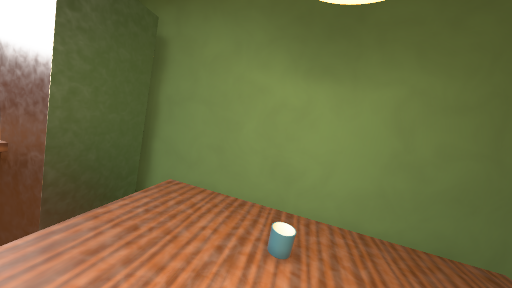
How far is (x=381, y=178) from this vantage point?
1671 millimetres

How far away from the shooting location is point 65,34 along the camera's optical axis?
3.730 feet

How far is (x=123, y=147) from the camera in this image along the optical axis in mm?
1703

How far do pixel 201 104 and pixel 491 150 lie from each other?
8.026 ft

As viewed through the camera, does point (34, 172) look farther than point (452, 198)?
No

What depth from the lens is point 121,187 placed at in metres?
1.779

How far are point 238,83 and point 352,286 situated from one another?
5.528ft

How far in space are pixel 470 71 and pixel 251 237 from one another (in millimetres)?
2032

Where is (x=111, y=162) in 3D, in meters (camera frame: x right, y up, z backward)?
(-1.203, -0.154, -1.621)

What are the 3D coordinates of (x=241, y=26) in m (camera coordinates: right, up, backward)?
(-0.135, 1.096, -1.816)

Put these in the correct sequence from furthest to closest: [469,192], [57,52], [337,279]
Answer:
1. [469,192]
2. [57,52]
3. [337,279]

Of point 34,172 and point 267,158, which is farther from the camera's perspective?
point 267,158

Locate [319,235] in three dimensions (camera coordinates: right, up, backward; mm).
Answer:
(286, -413, -878)

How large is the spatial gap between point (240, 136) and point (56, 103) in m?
1.287

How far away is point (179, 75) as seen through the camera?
1980 mm

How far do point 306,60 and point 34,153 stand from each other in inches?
80.11

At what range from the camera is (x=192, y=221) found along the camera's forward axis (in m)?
0.783

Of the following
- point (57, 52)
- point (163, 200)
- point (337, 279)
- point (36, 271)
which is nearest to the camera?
point (36, 271)

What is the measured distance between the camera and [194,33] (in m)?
1.914

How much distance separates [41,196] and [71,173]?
191 mm

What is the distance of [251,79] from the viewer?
183.4 centimetres

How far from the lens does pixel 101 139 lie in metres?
1.492

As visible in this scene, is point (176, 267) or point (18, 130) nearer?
point (176, 267)
